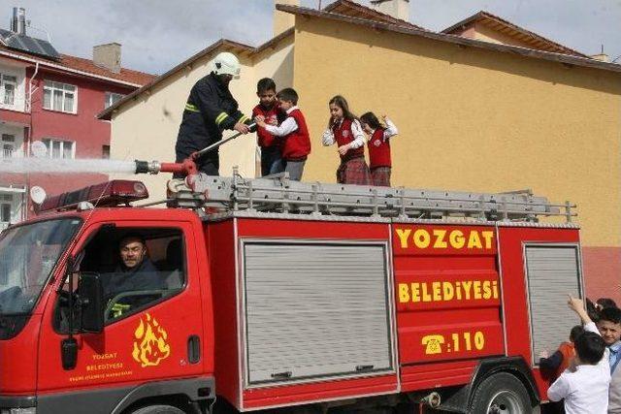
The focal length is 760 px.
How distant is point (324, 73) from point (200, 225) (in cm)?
1099

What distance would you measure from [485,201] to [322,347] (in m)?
2.64

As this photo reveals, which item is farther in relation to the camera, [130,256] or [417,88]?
[417,88]

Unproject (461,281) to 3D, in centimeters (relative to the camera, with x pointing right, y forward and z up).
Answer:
(144, 726, -71)

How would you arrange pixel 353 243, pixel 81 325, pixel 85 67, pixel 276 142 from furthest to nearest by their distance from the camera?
1. pixel 85 67
2. pixel 276 142
3. pixel 353 243
4. pixel 81 325

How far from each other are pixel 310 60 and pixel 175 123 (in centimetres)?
542

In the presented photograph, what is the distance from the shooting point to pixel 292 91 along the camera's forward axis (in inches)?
315

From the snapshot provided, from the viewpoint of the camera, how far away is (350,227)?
21.4ft

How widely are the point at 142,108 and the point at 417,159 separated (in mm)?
9941

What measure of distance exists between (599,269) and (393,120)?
5.02m

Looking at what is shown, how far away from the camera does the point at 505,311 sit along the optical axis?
24.8 feet

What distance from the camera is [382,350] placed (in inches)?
258

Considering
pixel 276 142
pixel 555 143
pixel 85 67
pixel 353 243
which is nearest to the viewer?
pixel 353 243

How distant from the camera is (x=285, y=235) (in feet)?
19.9

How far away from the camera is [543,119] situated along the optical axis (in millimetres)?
13273

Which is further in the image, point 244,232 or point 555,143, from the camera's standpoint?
point 555,143

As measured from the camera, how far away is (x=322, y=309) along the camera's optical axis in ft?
20.3

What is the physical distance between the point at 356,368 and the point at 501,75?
29.0 ft

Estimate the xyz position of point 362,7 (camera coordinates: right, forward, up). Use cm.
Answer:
(122, 1795, 471)

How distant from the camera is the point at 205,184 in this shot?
600 cm

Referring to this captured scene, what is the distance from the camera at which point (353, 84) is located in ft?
52.2

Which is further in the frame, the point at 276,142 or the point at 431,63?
the point at 431,63

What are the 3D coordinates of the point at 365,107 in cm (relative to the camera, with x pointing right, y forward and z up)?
(113, 1573, 206)
